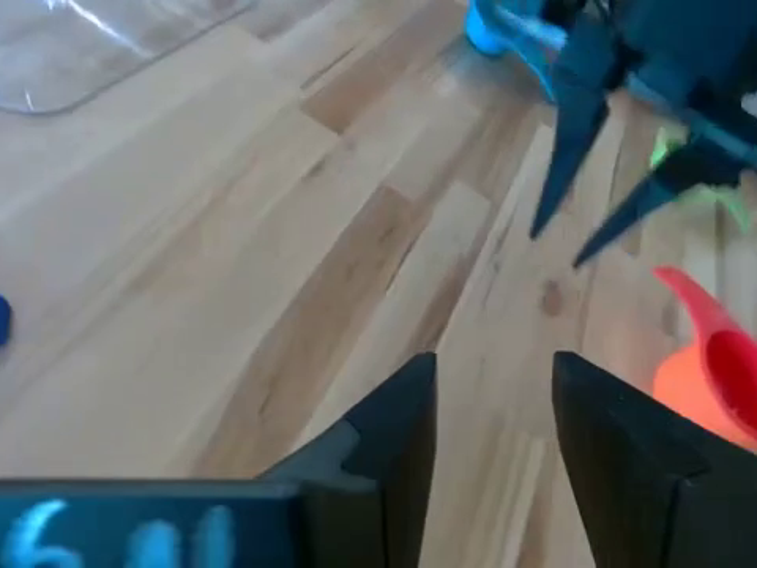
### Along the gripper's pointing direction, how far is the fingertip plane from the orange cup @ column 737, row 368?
0.238 m or so.

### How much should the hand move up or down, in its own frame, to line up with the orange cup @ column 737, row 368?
The gripper should go 0.129 m down.

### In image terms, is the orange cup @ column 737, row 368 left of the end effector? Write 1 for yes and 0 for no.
0

